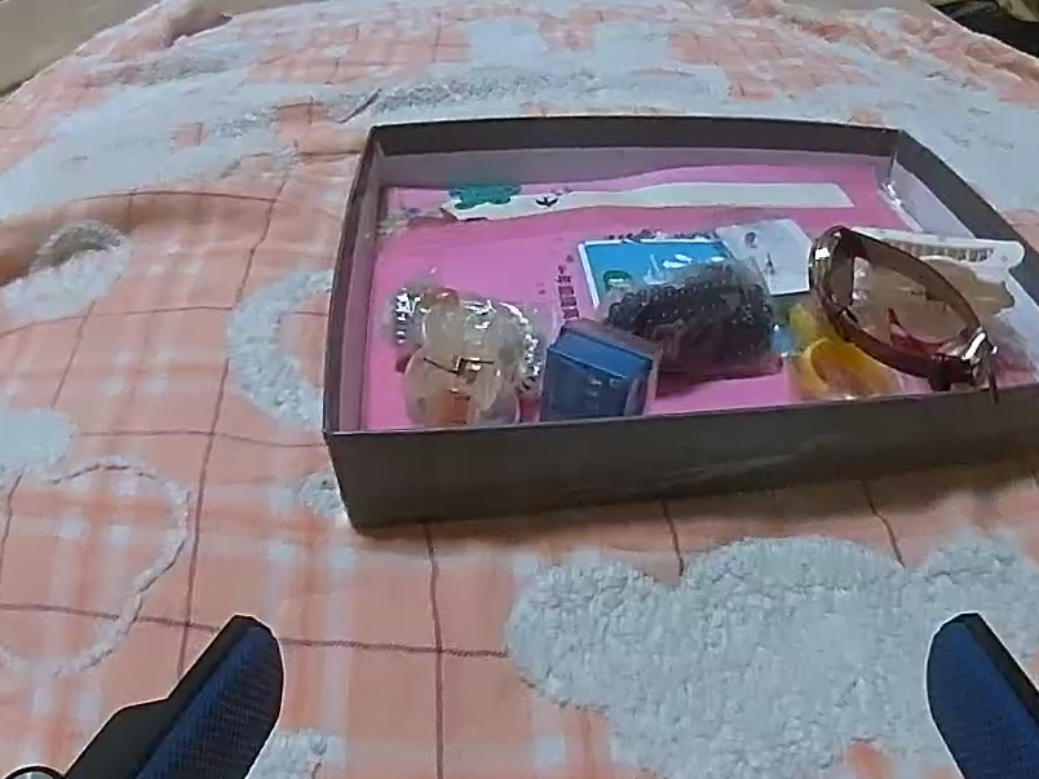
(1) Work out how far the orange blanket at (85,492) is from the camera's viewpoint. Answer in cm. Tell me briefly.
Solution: 23.2cm or so.
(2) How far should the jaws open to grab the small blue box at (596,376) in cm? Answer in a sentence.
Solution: It measures about 3.3cm.
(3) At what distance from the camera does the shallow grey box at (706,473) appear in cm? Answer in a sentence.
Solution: The shallow grey box at (706,473) sits about 25.0cm away.
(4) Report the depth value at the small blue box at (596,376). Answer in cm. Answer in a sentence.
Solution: Its depth is about 23.7cm.
